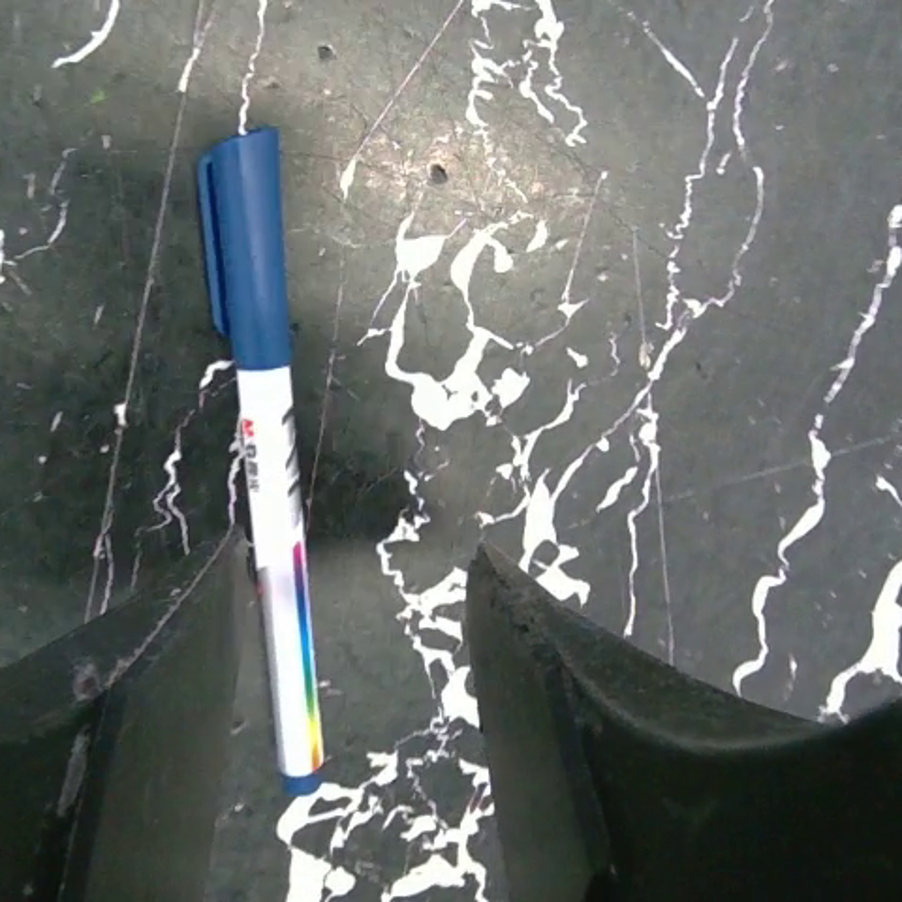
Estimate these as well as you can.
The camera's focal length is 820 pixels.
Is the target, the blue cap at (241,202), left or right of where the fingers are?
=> left
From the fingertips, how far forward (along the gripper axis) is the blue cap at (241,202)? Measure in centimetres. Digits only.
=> 4.2
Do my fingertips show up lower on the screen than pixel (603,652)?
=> no
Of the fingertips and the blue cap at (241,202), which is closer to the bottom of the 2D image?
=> the fingertips
